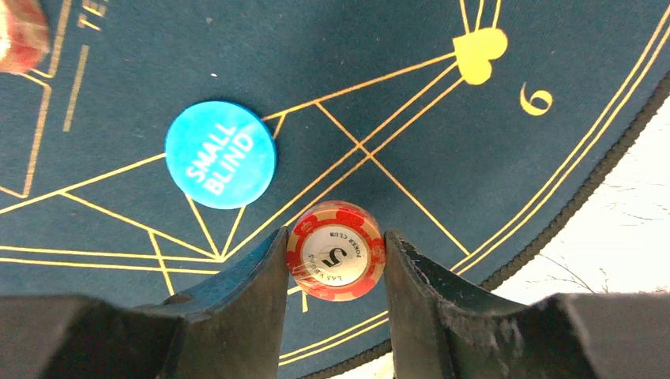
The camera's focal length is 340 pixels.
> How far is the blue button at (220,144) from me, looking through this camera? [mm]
~153 millimetres.
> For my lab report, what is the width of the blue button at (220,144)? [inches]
~2.0 inches.
